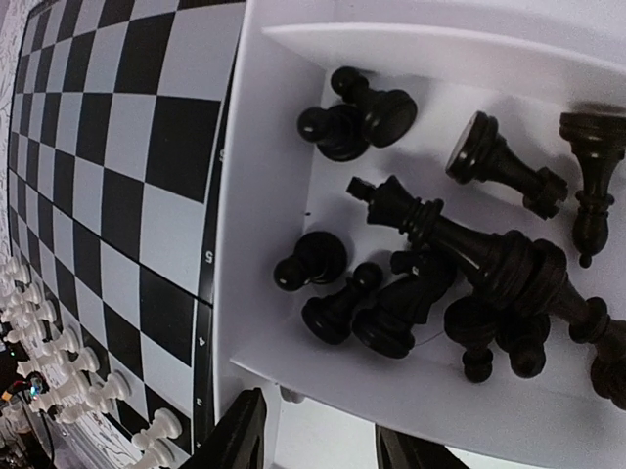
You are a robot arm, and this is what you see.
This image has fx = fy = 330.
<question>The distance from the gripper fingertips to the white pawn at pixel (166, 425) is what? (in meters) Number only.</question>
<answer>0.084</answer>
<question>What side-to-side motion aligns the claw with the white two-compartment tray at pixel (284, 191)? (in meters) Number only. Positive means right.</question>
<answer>-0.009</answer>
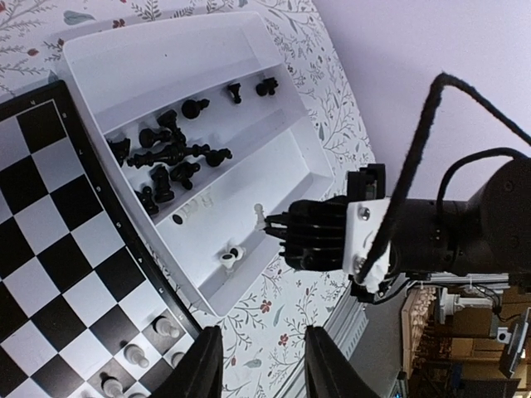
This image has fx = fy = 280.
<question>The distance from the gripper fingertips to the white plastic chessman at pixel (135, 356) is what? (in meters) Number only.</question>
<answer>0.148</answer>
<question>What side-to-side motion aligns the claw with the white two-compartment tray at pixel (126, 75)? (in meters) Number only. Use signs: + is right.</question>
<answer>-0.127</answer>
